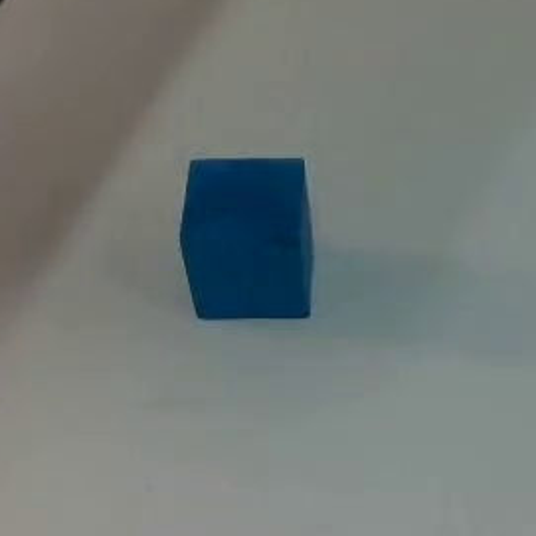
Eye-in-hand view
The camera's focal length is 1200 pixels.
The estimated width of the small blue cube is 51 mm.
In this image, the depth of the small blue cube is roughly 473 mm.
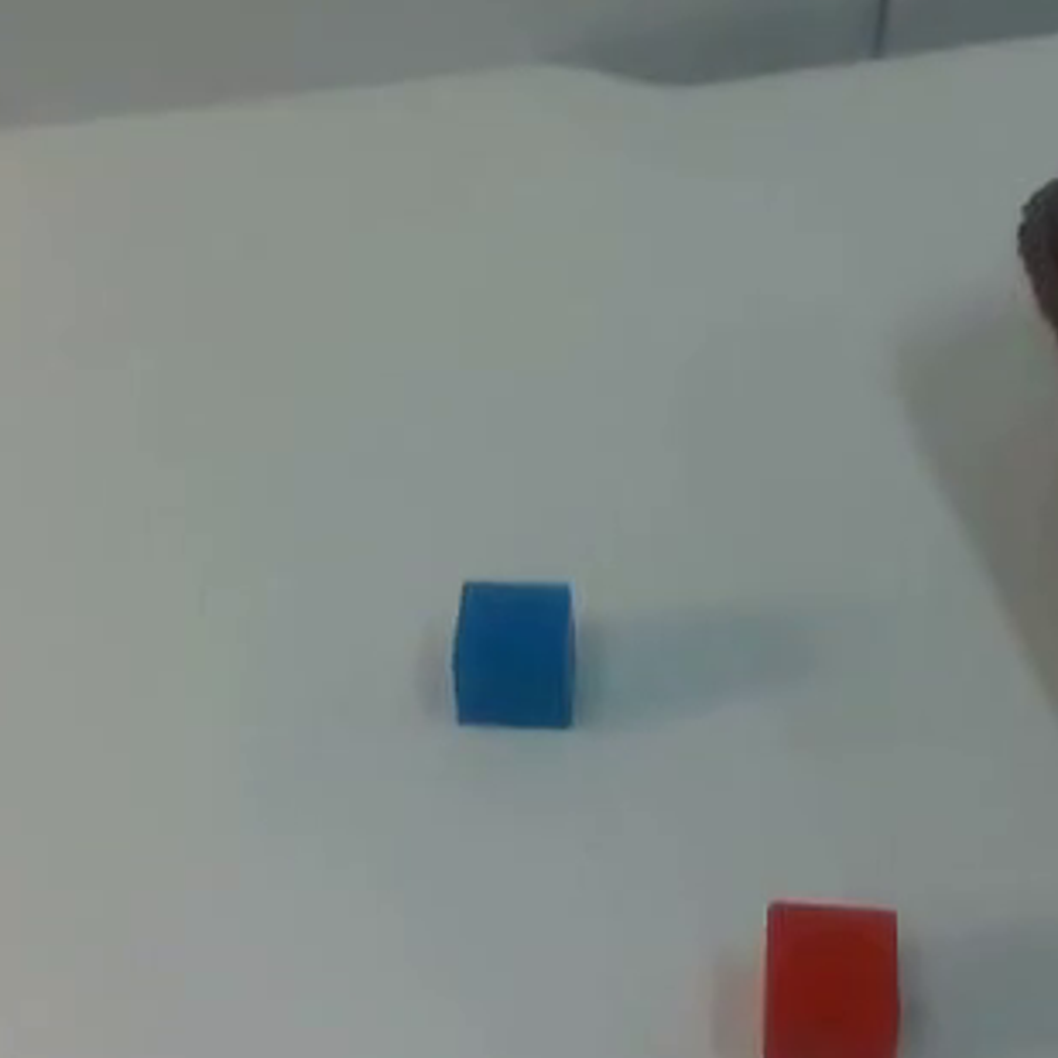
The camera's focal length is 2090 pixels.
In this image, the depth of the red block is roughly 466 mm.
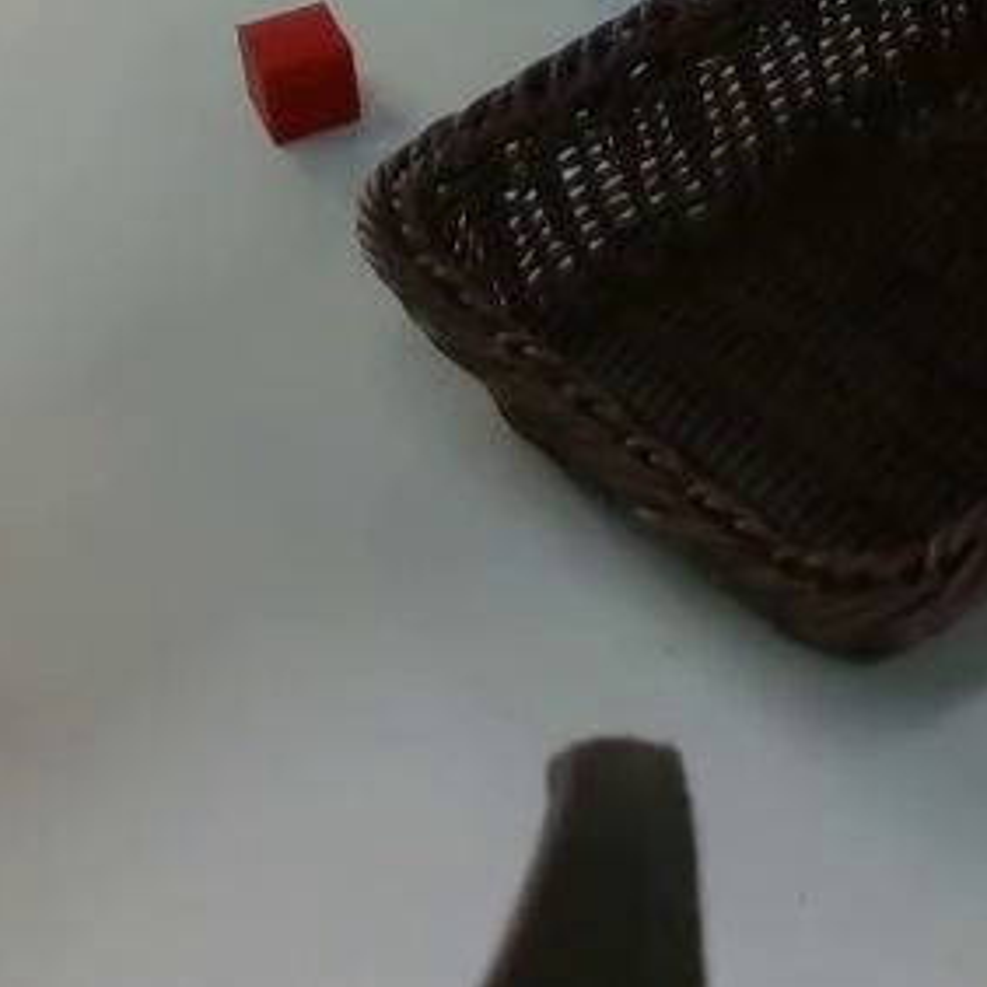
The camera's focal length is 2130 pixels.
In this image, the depth of the small red cube is roughly 653 mm.
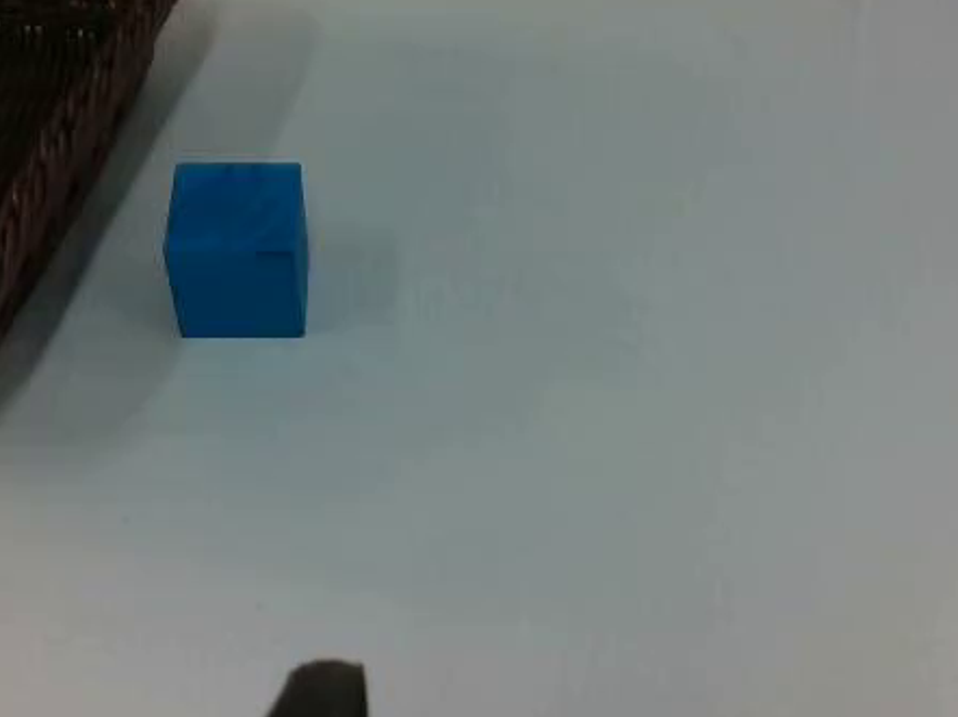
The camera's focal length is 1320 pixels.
In this image, the depth of the small blue cube is roughly 471 mm.
